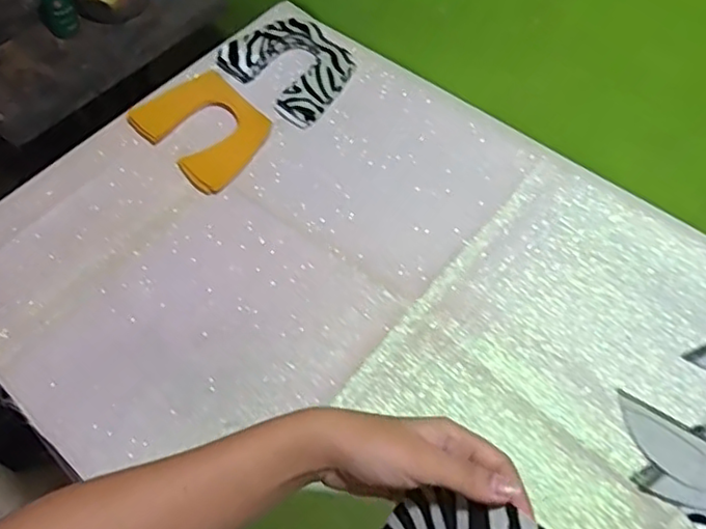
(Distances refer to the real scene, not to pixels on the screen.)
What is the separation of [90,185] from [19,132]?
6.27 inches

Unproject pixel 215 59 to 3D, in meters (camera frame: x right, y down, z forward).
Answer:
(-0.182, -0.270, 0.831)

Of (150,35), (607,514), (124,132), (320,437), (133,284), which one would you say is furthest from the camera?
(150,35)

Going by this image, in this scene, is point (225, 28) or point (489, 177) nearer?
point (489, 177)

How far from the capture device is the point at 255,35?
2.781 feet

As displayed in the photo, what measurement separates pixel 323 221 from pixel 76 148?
31.6 cm

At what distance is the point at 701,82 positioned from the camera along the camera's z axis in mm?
679

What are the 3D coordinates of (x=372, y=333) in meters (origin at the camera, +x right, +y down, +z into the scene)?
(0.013, 0.065, 0.681)

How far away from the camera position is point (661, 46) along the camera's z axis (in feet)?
2.203

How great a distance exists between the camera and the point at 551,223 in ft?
2.506

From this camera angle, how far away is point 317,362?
2.179 ft

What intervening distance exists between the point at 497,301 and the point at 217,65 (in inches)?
17.50

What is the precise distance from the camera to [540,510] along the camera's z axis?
2.003 ft

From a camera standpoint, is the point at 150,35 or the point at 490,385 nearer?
the point at 490,385

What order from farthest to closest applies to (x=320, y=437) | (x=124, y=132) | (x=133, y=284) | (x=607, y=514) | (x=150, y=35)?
1. (x=150, y=35)
2. (x=124, y=132)
3. (x=133, y=284)
4. (x=607, y=514)
5. (x=320, y=437)

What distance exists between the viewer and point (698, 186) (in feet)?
2.485

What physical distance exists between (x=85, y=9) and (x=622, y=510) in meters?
0.844

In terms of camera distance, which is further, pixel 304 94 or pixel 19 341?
pixel 304 94

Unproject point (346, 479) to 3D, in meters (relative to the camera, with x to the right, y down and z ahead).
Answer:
(-0.008, 0.126, 0.422)

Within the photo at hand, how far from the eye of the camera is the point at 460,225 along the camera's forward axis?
0.757 metres

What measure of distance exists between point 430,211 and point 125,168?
357 millimetres

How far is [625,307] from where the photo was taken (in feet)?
2.355

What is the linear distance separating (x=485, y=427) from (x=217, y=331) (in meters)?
0.264
